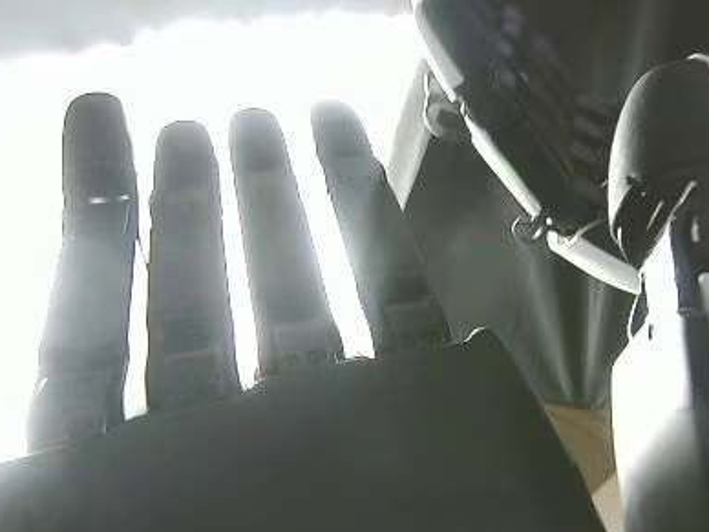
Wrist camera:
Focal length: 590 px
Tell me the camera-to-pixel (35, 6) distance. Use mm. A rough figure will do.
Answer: The camera is 281 millimetres from pixel (35, 6).
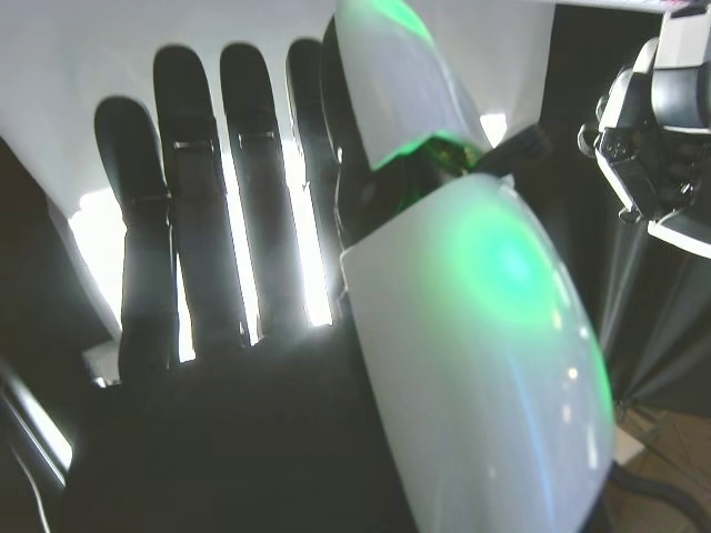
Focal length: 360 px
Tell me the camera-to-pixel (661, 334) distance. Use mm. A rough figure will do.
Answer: The camera is 605 millimetres from pixel (661, 334).
